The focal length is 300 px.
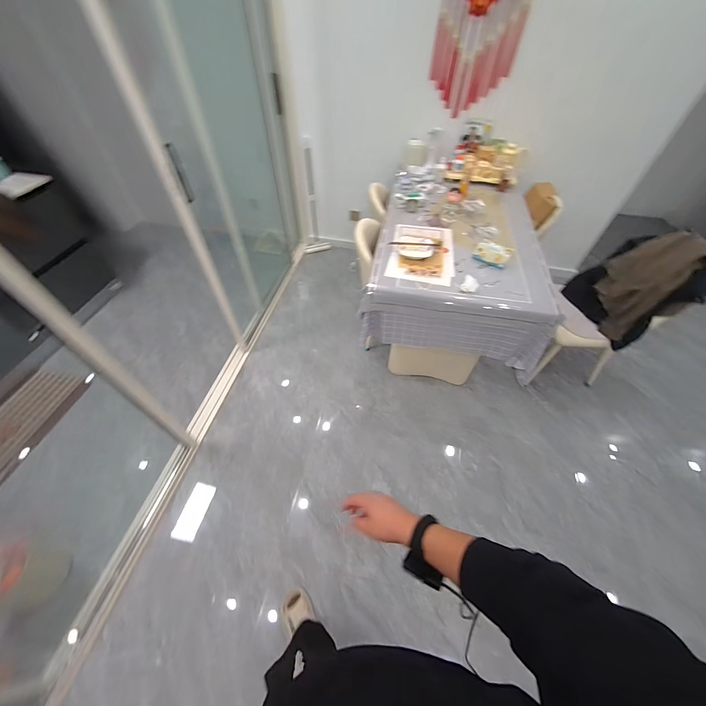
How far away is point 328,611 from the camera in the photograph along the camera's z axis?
1.24 metres

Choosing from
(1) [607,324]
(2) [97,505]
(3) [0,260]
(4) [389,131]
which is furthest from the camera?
(4) [389,131]

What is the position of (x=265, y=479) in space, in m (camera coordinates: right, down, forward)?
(-0.456, 0.661, 1.562)

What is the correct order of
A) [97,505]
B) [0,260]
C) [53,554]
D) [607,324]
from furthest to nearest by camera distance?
[607,324] > [97,505] > [53,554] > [0,260]

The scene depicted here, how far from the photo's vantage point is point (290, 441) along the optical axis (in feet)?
5.47

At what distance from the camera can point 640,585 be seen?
4.217 feet

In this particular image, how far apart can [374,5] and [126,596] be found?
10.615 feet

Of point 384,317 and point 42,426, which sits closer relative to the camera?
point 384,317

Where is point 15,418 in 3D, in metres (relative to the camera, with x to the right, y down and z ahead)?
(-1.990, 0.385, 1.760)

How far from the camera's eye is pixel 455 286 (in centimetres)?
135.2

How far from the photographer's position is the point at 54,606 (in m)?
1.23

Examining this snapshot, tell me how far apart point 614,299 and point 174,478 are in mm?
2493

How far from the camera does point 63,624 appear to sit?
4.043ft

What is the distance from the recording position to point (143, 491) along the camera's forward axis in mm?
1588

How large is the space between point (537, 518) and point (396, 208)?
6.027ft

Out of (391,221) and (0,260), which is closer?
(0,260)

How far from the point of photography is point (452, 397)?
186.0cm

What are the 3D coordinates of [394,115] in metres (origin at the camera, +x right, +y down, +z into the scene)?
(0.285, -1.637, 2.057)

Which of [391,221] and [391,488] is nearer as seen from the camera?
[391,488]

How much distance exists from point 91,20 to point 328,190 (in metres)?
1.80

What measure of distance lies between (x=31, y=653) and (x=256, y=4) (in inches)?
116.83

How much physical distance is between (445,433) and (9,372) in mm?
2772

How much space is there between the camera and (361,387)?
6.319 ft
